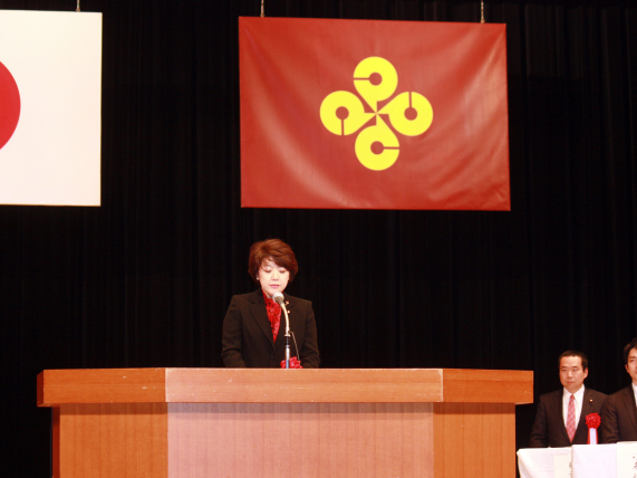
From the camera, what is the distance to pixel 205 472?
3.93m

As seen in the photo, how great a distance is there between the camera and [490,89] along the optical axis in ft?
27.3

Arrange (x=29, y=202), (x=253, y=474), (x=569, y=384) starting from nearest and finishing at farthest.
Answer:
(x=253, y=474) → (x=29, y=202) → (x=569, y=384)

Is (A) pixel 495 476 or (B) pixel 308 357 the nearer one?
(A) pixel 495 476

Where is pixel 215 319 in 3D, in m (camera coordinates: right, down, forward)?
(-0.64, 0.50, 9.76)

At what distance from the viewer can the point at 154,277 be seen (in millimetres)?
9743

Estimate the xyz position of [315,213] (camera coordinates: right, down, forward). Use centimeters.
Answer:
(-2, -16, 1022)

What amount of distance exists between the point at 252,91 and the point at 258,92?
4 cm

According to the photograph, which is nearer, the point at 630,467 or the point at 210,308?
the point at 630,467

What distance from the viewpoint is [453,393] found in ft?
13.1

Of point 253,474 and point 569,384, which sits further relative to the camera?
point 569,384

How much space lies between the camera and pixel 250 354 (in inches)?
240

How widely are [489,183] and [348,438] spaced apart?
4442 mm

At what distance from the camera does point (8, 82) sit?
25.5ft

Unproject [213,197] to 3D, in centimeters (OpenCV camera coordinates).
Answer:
(-66, -26, 996)

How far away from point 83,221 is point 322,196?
7.08ft

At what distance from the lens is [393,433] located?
159 inches

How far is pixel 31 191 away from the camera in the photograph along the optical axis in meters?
7.69

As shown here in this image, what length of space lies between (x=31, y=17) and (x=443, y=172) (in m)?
2.25

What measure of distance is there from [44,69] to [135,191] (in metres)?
2.12

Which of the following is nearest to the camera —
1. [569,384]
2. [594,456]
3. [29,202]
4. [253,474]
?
[253,474]

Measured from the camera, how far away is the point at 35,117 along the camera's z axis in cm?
781

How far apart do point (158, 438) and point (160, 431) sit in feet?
0.06
